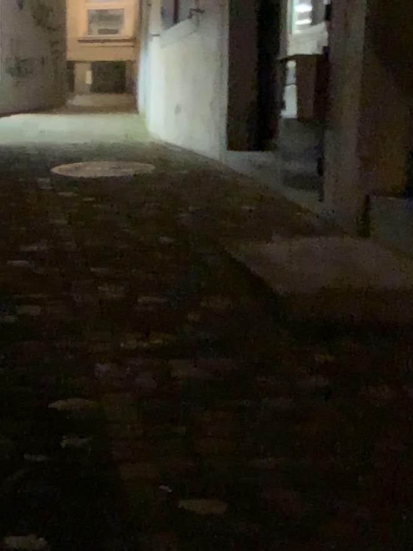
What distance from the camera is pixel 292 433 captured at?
102 inches

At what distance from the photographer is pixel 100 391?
109 inches

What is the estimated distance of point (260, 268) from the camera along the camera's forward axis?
12.7 feet

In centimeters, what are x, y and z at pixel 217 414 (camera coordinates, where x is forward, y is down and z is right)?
(268, 37, 3)

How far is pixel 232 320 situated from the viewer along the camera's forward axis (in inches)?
133

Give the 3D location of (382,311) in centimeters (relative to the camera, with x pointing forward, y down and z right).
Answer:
(332, 12, 57)

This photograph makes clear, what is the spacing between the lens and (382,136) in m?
4.60

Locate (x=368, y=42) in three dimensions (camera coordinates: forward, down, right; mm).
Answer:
(4573, -1030, 714)

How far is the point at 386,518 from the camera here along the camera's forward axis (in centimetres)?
225

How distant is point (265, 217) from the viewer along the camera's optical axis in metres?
5.00

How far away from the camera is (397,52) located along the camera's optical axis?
452 cm

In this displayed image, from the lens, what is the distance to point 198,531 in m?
2.14
